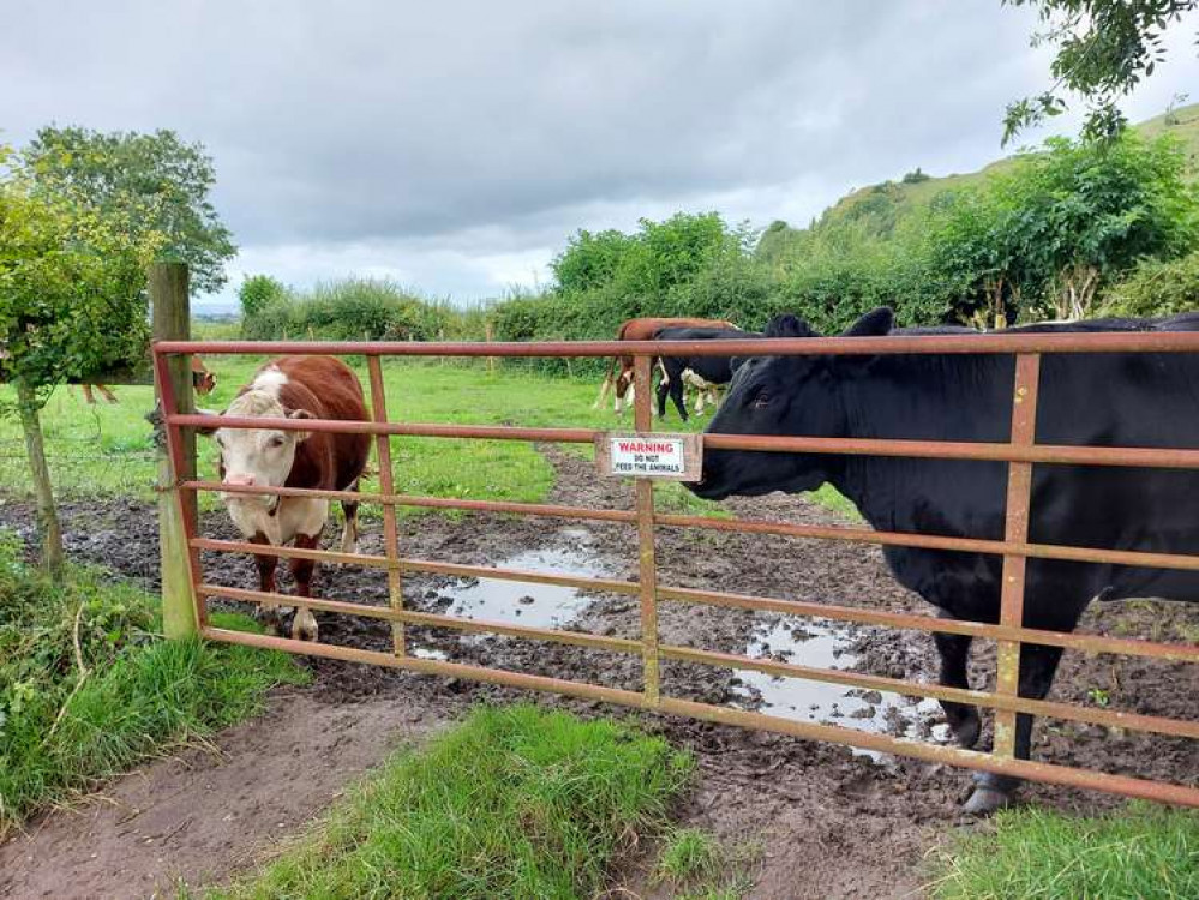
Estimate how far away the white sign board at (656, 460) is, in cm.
253.7
